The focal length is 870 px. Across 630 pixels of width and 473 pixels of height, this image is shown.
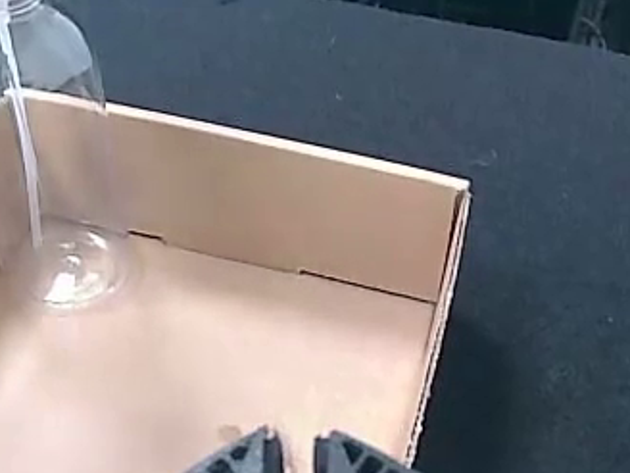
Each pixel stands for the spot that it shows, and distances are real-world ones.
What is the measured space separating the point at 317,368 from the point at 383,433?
0.102ft

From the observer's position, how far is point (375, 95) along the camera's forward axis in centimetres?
37.4

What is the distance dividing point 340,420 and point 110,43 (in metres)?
0.22

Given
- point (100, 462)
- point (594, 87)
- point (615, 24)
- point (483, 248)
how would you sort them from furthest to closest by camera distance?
1. point (615, 24)
2. point (594, 87)
3. point (483, 248)
4. point (100, 462)

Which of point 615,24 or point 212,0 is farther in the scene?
point 615,24

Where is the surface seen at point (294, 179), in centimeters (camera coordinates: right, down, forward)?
(-0.6, -1.7, 26.9)

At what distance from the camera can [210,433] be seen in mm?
249

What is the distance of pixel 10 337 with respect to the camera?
274 millimetres

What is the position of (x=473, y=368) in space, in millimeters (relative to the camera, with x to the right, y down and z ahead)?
(50, 41, 269)

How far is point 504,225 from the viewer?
317mm

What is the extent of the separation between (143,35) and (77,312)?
16.5 cm

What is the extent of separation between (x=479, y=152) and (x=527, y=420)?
12.8 centimetres

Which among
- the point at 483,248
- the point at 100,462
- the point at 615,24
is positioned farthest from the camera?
the point at 615,24

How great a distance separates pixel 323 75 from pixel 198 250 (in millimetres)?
119

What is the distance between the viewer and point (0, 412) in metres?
0.25

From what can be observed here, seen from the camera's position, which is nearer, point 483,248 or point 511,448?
point 511,448

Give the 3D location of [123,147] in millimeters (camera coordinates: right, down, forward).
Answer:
(-59, -27, 277)

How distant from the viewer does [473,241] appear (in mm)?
311

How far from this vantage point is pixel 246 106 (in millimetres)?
366

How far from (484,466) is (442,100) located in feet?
0.59

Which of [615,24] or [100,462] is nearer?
[100,462]

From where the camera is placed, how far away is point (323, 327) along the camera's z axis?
27.9cm

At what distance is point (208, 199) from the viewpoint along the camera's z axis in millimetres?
283
